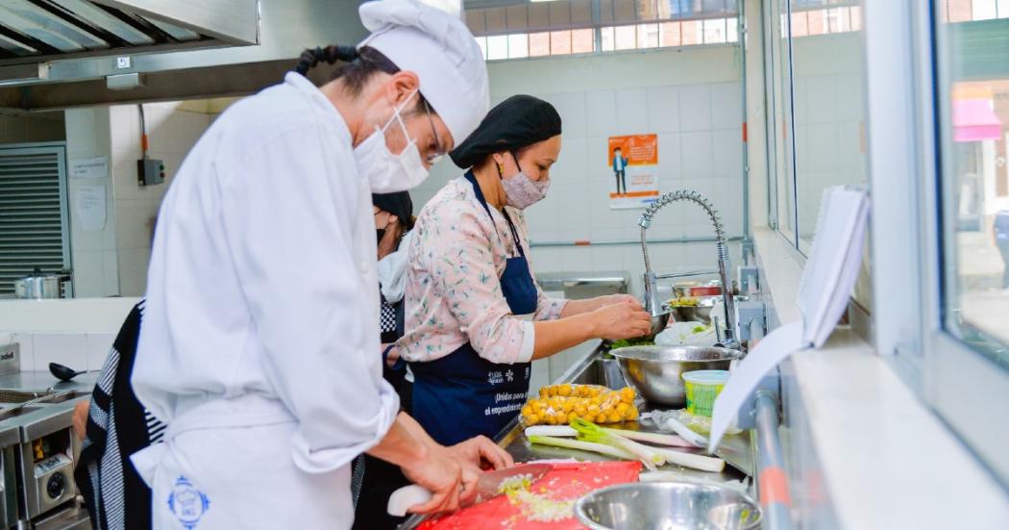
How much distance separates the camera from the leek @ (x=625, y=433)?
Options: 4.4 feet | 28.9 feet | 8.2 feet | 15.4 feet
8.2 feet
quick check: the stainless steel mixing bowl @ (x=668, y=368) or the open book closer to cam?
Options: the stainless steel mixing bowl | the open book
the open book
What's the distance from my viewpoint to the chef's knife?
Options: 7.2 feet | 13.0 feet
7.2 feet
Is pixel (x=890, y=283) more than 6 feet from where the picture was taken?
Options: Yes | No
No
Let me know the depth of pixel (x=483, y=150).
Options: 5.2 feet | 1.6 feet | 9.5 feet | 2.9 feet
9.5 feet
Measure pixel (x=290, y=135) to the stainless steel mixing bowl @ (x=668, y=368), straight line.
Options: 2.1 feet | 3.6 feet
3.6 feet
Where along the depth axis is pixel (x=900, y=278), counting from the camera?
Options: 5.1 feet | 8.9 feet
5.1 feet
